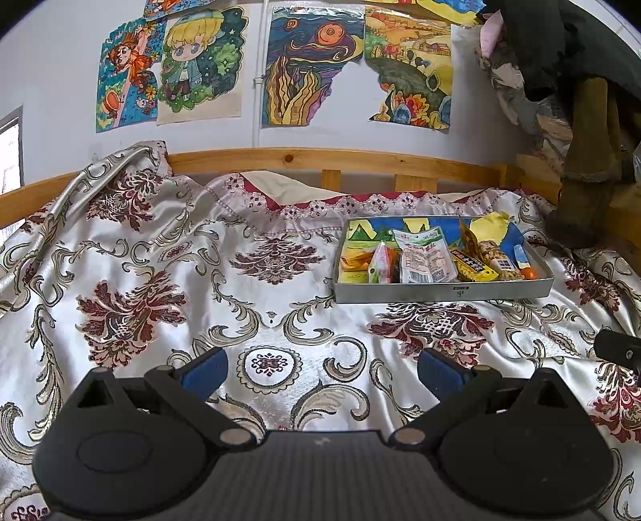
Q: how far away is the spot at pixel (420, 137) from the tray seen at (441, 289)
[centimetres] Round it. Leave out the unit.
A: 54
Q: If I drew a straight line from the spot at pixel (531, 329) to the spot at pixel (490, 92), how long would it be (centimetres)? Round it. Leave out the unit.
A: 74
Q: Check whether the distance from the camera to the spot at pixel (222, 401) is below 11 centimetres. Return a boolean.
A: false
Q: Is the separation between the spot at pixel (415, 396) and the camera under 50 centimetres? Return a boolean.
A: true
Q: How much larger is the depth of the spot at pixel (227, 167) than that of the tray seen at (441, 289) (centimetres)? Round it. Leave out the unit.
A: 29
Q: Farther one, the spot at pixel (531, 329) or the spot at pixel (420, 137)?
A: spot at pixel (420, 137)
